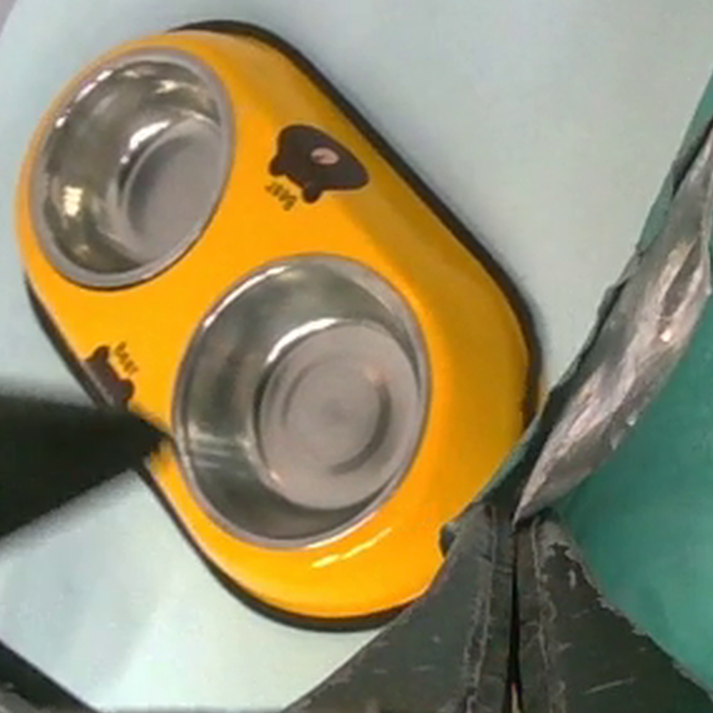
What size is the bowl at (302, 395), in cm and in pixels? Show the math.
Actual size ≈ 13.7 cm
Opposite edges: (300, 257), (300, 543)
Size in the image = 543 - 257 = 286 px
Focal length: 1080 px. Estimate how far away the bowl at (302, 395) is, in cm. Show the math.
Distance from the camera = focal length * actual size / size in the image = 1080 * 13.7 / 286 = 51.7 cm
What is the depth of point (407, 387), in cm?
51.7
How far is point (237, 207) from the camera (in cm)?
53.9
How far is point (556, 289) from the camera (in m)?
0.52
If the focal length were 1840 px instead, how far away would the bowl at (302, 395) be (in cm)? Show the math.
Distance from the camera = focal length * actual size / size in the image = 1840 * 13.7 / 286 = 88.1 cm
